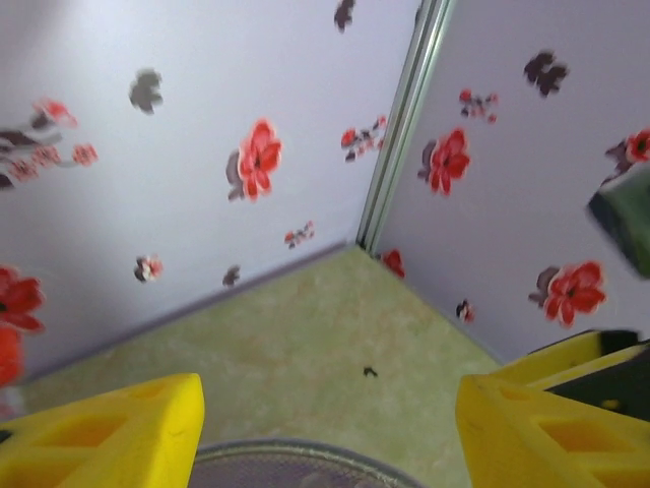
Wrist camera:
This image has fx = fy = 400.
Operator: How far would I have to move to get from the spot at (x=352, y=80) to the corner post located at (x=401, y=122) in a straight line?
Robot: They're about 6 inches apart.
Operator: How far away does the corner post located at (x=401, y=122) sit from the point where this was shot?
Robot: Its depth is about 27 inches.
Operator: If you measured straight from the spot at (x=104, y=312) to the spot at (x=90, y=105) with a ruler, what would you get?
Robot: I get 11 inches.
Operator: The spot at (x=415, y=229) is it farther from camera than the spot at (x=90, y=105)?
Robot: Yes.
